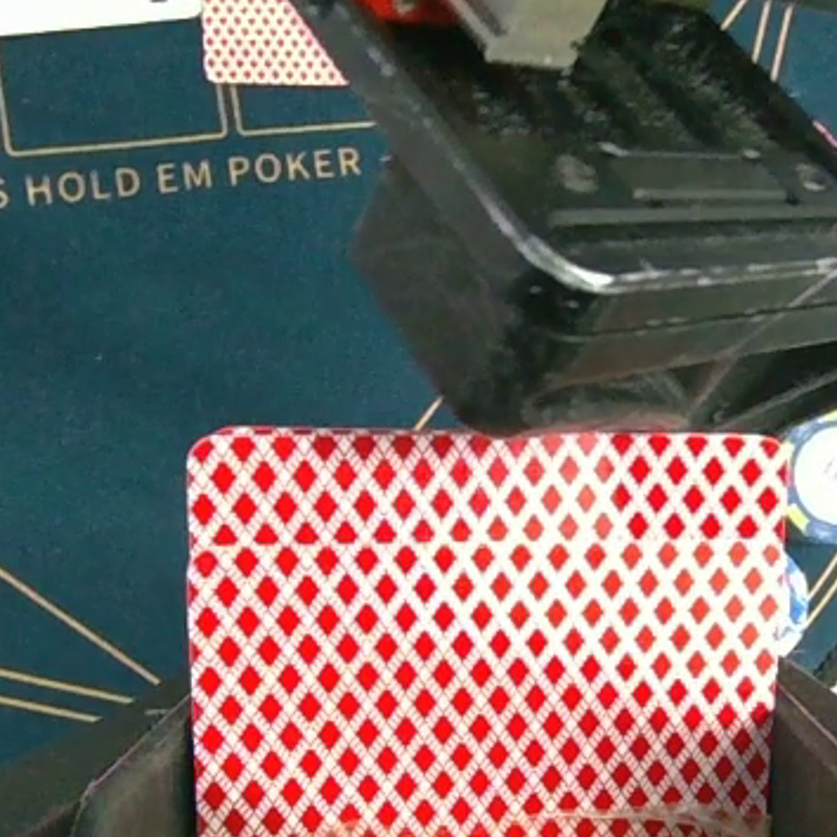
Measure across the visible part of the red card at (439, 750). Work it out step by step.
True size: about 6.2 cm
Edge pixels: (197, 750), (767, 750)
Size in the image = 767 - 197 = 570 px
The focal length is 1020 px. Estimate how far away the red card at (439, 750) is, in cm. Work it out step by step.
Distance = focal length * true size / size in the image = 1020 * 6.2 / 570 = 11.1 cm
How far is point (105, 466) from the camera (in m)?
0.283
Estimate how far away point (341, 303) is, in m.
0.294
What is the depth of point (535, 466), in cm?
10.8
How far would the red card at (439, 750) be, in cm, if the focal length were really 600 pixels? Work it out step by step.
Distance = focal length * true size / size in the image = 600 * 6.2 / 570 = 6.5 cm
